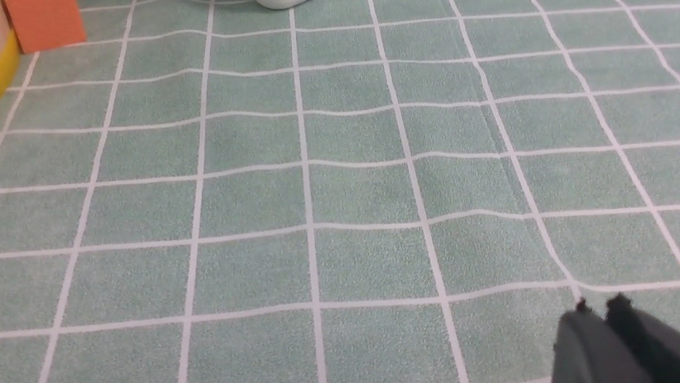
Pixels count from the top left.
Operator: So is the spot at (487, 230) further from the camera than 200 mm, would you say? Yes or no?
Robot: yes
Operator: What's the range from the camera to the spot at (606, 269)?
Robot: 282 mm
Operator: Distance, the spot at (487, 230) to the spot at (347, 28)?
Robot: 172 mm
Operator: how about the spot at (630, 253), is it farther than 380 mm from the camera
Yes or no?
Robot: no
Operator: What's the depth to the spot at (202, 303)?
Robot: 272 mm
Operator: Depth of the spot at (515, 29) from the viewer?
Robot: 415 mm
Operator: Give me the range from the camera to the spot at (657, 152).
Robot: 332 mm
Operator: I want to know how far the spot at (347, 28) is from the camera.
Robot: 417 mm
